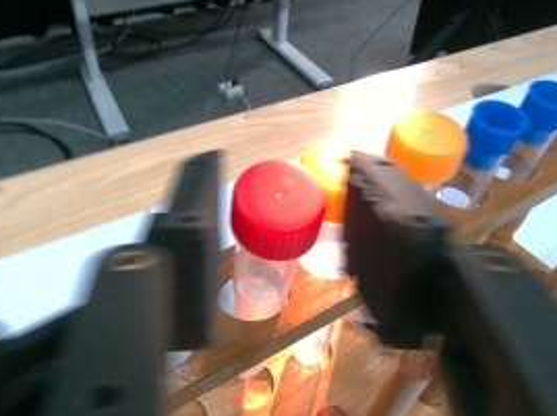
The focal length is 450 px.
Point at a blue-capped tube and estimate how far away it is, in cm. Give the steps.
Position in the image: (495, 127)
Opposite edges: (462, 207), (506, 105)
Apparent size = √((506 − 462)² + (207 − 105)²) = 111 px
Physical size ≈ 3.9 cm
Depth = focal length × physical size / apparent size = 450 × 3.9 / 111 = 15.8 cm
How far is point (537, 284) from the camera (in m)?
0.060
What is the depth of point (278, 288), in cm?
9.9
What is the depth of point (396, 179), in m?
0.086
